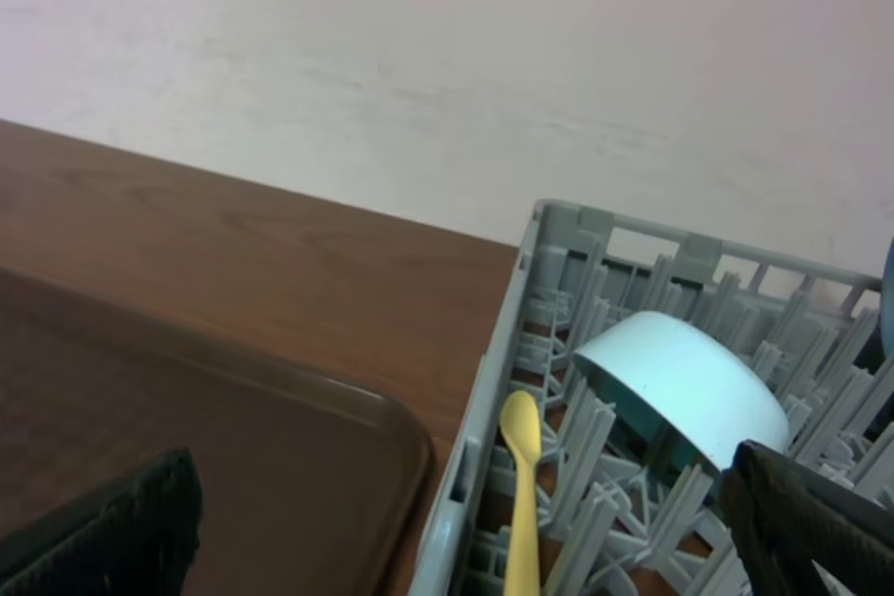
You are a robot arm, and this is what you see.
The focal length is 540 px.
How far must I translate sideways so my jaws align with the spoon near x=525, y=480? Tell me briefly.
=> Maybe 0.038 meters right.
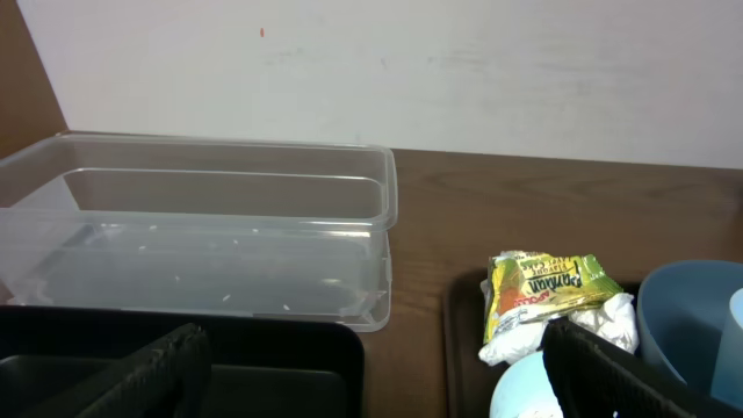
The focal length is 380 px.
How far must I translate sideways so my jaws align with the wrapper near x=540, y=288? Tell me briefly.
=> Maybe 0.126 meters right.
